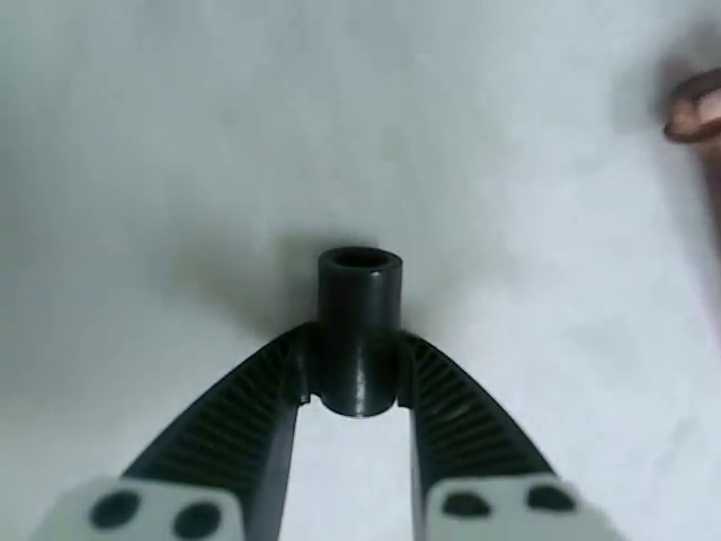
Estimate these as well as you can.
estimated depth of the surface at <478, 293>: 119 millimeters
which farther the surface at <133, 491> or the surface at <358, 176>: the surface at <358, 176>
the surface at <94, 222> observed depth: 110 millimeters
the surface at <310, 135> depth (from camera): 107 millimeters
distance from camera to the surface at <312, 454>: 135 millimeters
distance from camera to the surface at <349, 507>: 139 millimeters
